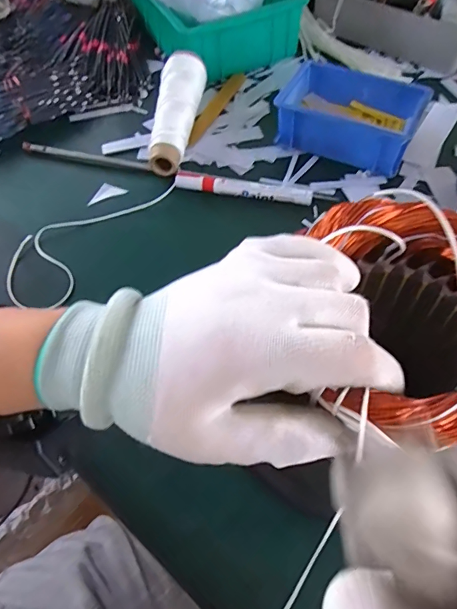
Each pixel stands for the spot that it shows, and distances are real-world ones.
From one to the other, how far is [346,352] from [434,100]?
0.50 meters

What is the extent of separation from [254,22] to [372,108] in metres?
0.19

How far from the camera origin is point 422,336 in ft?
0.94

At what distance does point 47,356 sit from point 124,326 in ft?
0.13

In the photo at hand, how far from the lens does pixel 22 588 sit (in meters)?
0.43

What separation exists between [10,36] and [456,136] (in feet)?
1.94

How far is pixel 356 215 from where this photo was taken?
232 millimetres

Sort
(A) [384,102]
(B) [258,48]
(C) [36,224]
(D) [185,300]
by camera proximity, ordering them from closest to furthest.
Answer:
1. (D) [185,300]
2. (C) [36,224]
3. (A) [384,102]
4. (B) [258,48]

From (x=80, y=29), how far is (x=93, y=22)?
0.03 metres

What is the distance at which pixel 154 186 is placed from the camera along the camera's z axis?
18.47 inches

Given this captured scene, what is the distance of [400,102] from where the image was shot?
48.2 cm

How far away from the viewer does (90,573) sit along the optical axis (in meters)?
0.42

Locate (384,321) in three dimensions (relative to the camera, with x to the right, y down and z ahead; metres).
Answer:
(0.105, 0.011, 0.292)

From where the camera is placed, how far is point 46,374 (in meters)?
0.20

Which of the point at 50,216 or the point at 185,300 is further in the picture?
the point at 50,216

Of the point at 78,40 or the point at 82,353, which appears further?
the point at 78,40

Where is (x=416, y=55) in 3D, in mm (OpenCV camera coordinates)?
(255, -337, 586)

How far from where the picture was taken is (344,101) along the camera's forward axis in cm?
50.1

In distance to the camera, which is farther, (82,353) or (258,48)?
(258,48)

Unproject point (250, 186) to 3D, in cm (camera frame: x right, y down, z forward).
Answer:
(2.3, -12.1, 44.6)

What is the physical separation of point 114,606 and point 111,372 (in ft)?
1.10

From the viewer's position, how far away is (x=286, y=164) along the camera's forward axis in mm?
488

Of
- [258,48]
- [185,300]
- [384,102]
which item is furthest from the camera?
[258,48]
